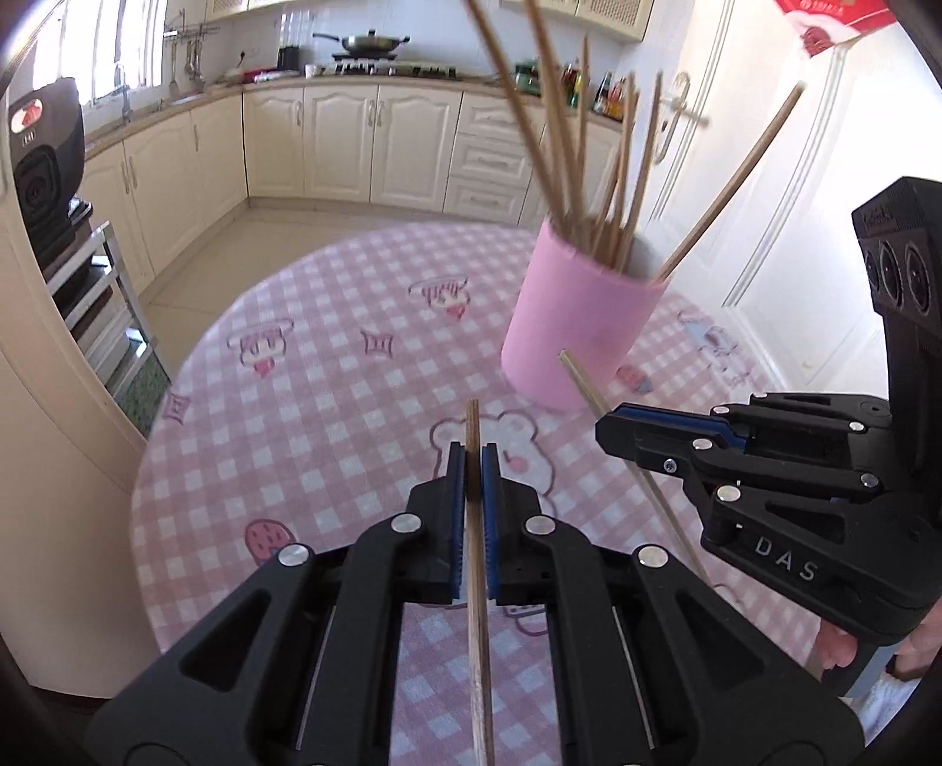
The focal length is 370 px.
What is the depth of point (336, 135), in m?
1.48
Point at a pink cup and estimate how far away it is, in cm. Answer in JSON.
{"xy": [574, 304], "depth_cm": 18.2}
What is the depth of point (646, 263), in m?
0.20
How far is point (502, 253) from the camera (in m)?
0.37
